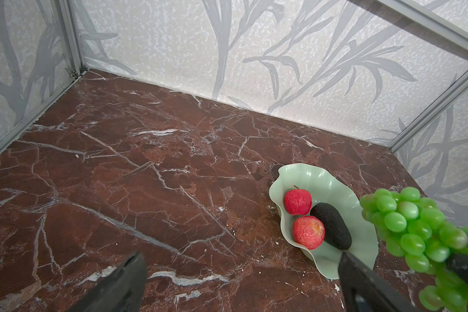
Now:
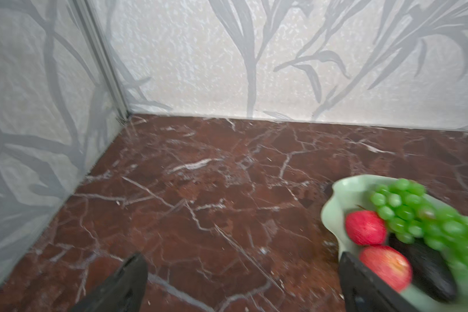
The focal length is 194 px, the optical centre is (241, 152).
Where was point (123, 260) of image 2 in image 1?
[87, 208]
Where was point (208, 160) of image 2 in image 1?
[174, 130]
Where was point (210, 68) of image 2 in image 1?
[184, 43]
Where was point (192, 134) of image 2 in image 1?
[158, 103]
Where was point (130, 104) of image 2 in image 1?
[86, 57]
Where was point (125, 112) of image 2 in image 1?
[79, 65]
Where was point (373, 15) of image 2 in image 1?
[325, 38]
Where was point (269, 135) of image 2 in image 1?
[231, 118]
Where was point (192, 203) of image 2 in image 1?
[158, 165]
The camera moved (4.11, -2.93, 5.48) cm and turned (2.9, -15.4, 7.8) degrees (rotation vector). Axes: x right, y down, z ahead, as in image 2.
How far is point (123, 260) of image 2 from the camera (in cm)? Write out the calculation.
In image 1: (87, 208)
Lens distortion: small, but non-square pixels can throw off triangulation
Depth ≈ 29.8 cm
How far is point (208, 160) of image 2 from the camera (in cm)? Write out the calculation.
In image 1: (174, 130)
Lens distortion: small
Corrected for the turn = (174, 130) rotated by (-2.9, 15.4, -7.8) degrees = (227, 146)
Shift in x = 227 − 208 = 19 px
Pixels from centre = 227 − 241 = -14 px
Depth = (focal length × move right − pixels from centre × move ahead) ÷ shift = (194 × 4.11 − (-14) × 5.48) ÷ 19 = (797.34 − (-76.72)) ÷ 19 = 874.06 ÷ 19 = 46.0 cm
